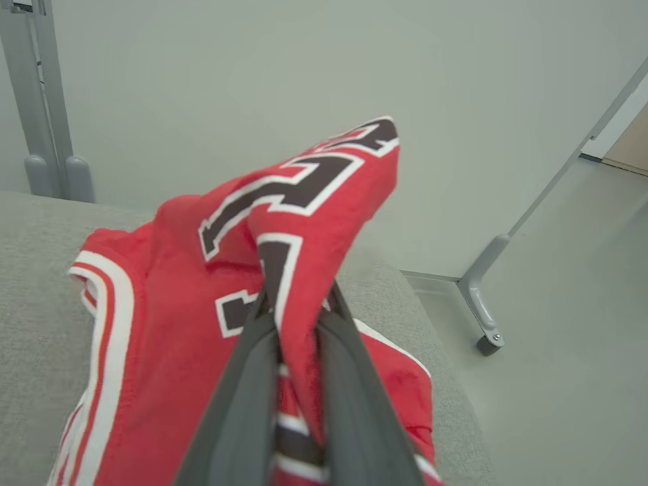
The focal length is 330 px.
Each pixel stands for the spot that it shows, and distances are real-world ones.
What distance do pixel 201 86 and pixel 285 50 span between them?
14.8 cm

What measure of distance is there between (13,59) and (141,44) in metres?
0.20

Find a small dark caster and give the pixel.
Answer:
[488, 345]

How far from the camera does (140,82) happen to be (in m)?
0.50

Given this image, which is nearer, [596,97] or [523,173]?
[596,97]

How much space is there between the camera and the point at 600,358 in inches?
43.07

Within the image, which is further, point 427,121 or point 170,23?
point 427,121

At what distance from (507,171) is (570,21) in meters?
0.28

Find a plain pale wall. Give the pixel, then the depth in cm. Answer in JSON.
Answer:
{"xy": [192, 82], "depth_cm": 52.0}

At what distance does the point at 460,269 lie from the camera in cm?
94.7

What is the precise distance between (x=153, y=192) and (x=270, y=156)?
0.806 feet

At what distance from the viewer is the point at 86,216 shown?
0.28 metres

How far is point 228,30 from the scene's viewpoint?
1.590 ft

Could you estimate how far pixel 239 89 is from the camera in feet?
1.79

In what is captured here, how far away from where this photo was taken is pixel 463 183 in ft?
2.47

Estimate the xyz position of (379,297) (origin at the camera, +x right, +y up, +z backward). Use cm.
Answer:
(5.5, -5.3, -33.8)

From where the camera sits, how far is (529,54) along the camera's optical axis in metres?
0.57

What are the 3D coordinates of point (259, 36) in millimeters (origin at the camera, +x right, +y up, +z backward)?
(-98, 318, -499)

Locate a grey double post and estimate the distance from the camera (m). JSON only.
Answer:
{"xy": [37, 102], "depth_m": 0.483}

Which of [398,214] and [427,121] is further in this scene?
[398,214]

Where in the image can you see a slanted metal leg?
(486, 259)
